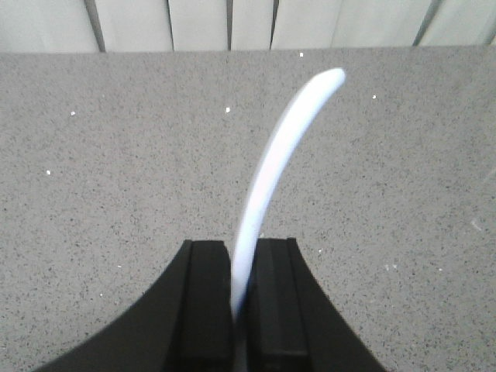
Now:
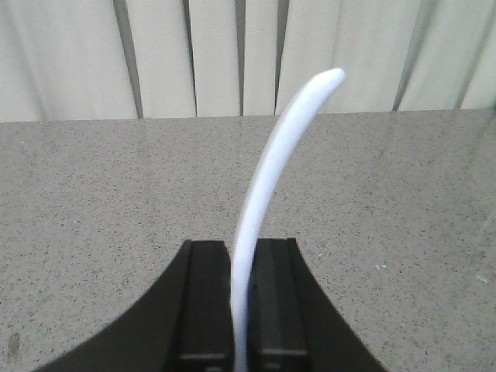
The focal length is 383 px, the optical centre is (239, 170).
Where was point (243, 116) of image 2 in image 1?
[231, 51]
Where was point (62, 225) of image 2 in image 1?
[5, 209]
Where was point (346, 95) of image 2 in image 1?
[359, 25]
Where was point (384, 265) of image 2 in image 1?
[394, 265]
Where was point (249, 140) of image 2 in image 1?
[239, 87]
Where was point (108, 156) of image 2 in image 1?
[61, 108]
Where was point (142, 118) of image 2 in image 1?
[105, 51]
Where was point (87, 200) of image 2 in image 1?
[36, 173]
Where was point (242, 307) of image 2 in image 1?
moved
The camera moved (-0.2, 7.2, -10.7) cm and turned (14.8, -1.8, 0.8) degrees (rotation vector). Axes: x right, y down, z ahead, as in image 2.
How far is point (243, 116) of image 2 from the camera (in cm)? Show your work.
Same point in image 1: (231, 51)
Lens distortion: small
With the camera's turn undone = (231, 51) rotated by (-14.8, 1.8, -0.8) degrees = (242, 154)
Shift in y = 154 - 116 = 38 px
Pixels from centre = 154 - 170 = -16 px
Depth = (focal length * move down - pixels from centre * move ahead) / shift = (383 * 7.2 - (-16) * (-10.7)) / 38 = (2757.6 - 171.2) / 38 = 2586.4 / 38 = 68.1 cm
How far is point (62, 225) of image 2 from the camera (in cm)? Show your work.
Same point in image 1: (5, 209)
Lens distortion: small
With the camera's turn undone = (5, 209) rotated by (-14.8, 1.8, -0.8) degrees = (8, 316)
Shift in y = 316 - 225 = 91 px
Pixels from centre = 316 - 170 = 146 px
Depth = (focal length * move down - pixels from centre * move ahead) / shift = (383 * 7.2 - 146 * (-10.7)) / 91 = (2757.6 - (-1562.2)) / 91 = 4319.8 / 91 = 47.5 cm
